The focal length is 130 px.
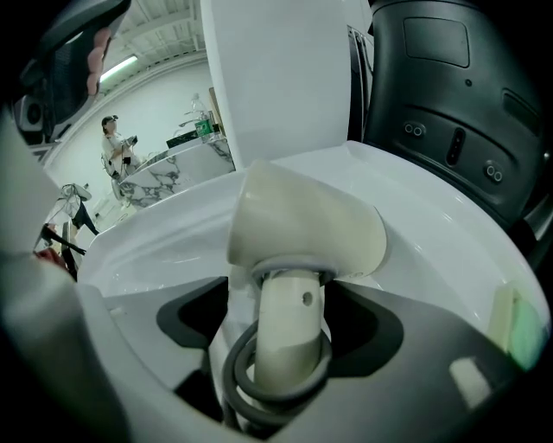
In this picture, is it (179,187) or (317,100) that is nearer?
(317,100)

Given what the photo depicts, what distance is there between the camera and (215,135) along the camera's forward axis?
0.413 metres

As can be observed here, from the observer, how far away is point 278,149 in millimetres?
204

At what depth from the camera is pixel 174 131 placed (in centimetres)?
162.0

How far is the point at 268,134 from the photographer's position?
18.3 centimetres

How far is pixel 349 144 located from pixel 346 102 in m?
0.098

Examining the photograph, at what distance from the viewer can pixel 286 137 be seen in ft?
0.641

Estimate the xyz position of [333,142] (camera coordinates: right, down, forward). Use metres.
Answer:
(0.115, -0.153, 0.234)

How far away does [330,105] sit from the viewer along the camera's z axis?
7.25 inches

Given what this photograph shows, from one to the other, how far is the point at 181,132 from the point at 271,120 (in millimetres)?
2511

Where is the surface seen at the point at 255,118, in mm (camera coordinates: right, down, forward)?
(-30, -141, 162)

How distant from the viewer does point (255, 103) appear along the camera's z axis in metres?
0.147

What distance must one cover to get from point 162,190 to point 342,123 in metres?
0.591

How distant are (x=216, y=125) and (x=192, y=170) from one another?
2.980 feet

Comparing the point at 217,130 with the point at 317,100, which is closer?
the point at 317,100

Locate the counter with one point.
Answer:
(414,215)

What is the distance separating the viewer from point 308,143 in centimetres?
21.6
